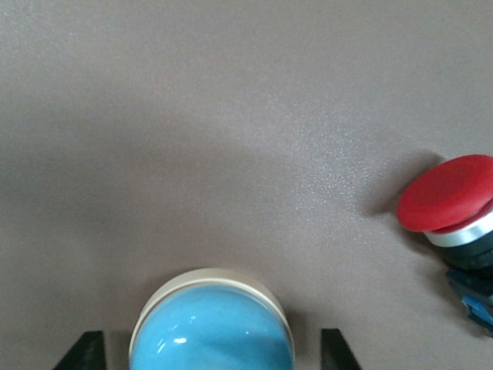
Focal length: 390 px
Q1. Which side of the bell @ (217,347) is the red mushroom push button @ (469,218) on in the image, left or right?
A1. right

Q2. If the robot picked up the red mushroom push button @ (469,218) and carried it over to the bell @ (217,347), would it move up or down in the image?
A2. down

